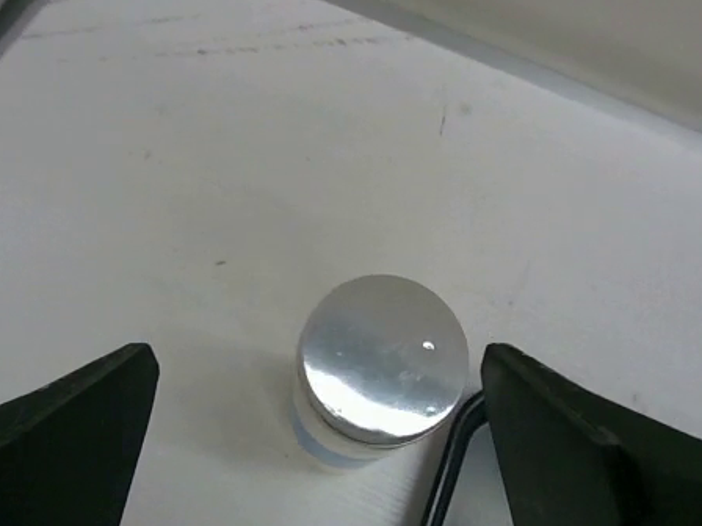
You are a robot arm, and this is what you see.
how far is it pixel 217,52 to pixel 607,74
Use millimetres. Around 284 millimetres.
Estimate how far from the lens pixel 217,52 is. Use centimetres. Around 43.0 centimetres.
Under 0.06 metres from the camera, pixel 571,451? No.
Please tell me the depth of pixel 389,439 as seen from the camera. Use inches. Around 7.8 inches.
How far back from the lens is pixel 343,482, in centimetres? Around 32.7 centimetres.
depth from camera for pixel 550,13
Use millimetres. Around 437 millimetres.
